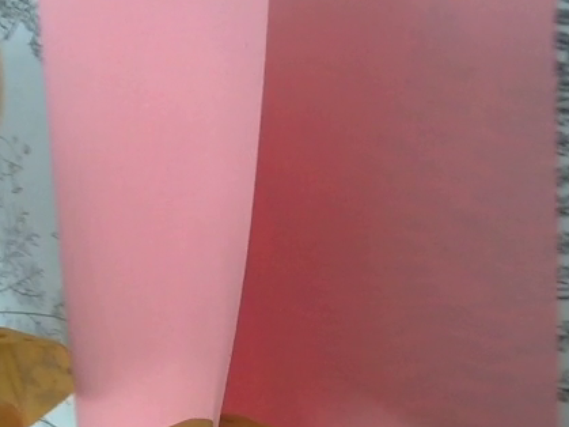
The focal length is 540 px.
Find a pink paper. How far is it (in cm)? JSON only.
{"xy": [394, 340], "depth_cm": 9.9}
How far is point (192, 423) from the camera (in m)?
0.087
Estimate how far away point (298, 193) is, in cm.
11.0
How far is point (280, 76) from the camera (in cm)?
10.9
